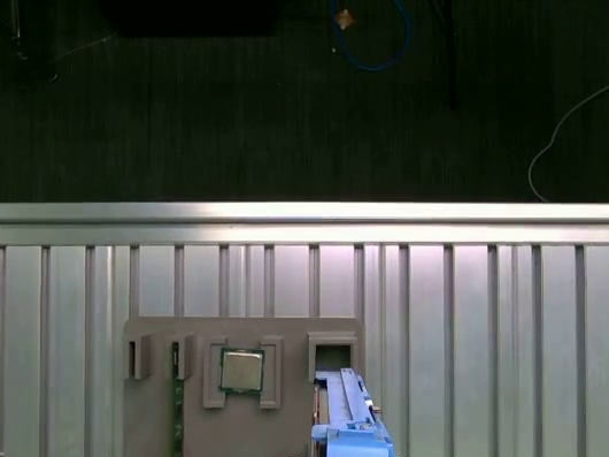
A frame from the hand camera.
required jaw opening for the processor chip: 3cm.
the processor chip depth value: 38cm.
